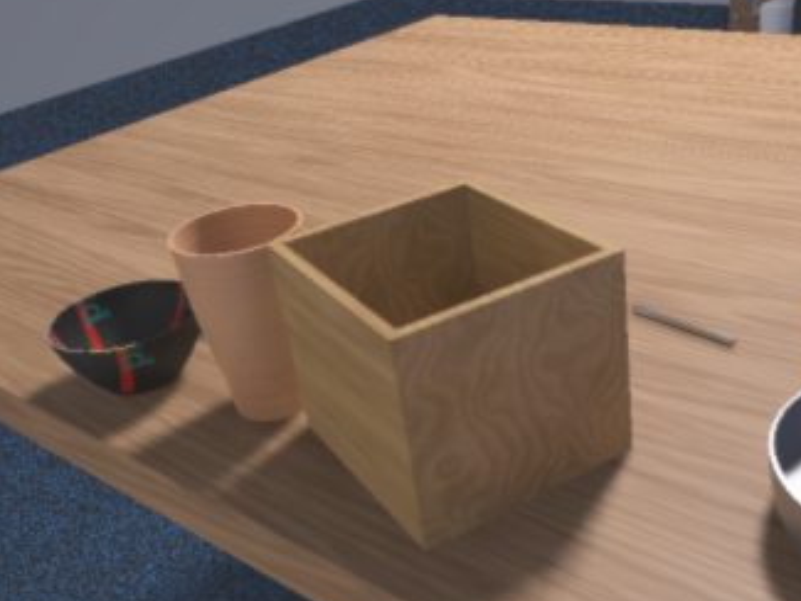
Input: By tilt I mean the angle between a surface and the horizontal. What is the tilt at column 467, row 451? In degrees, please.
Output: 90 degrees
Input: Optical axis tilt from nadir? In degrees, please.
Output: 64 degrees
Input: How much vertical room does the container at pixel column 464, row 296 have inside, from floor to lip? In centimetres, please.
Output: 9.3 cm
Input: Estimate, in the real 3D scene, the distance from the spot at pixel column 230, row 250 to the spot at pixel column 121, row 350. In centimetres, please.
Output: 7.5 cm
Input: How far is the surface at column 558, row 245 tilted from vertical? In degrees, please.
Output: 1 degree
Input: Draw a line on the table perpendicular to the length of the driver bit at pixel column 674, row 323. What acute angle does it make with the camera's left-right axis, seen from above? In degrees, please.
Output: 35 degrees
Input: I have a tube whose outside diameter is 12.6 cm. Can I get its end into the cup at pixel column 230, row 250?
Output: no
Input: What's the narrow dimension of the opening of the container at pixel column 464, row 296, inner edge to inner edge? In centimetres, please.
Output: 9.7 cm
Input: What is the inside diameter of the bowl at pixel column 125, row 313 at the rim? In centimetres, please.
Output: 8.1 cm
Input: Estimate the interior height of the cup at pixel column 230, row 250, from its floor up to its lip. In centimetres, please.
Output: 9.1 cm
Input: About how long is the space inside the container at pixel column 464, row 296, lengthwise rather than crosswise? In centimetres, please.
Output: 10.9 cm
